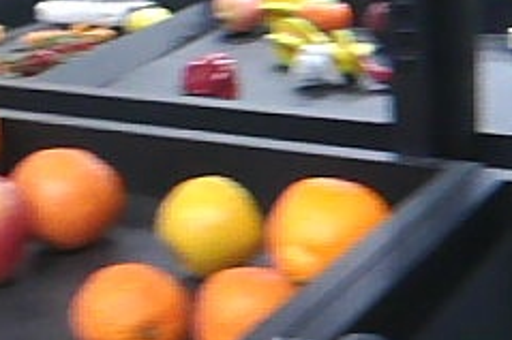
Q1. width of the lemon @ (206,219)?
A: 8.6 cm
B: 28.8 cm
C: 4.7 cm
D: 15.7 cm
A1. A

Q2. Give me the depth of the lemon @ (206,219).
A: 169.0 cm
B: 84.5 cm
A2. B

